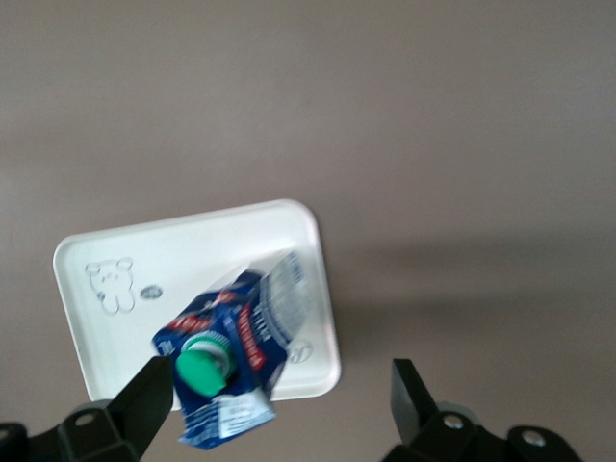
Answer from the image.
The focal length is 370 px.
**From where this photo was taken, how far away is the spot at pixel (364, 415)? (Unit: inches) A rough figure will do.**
Looks like 17 in.

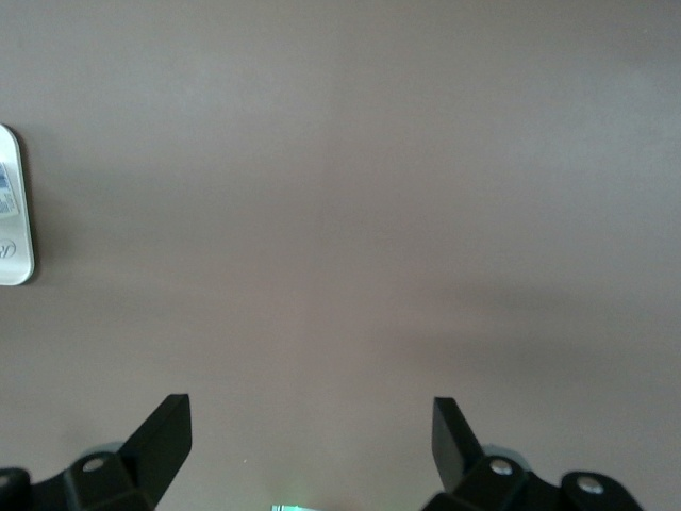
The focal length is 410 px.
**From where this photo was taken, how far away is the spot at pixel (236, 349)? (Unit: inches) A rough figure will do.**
Looks like 23 in.

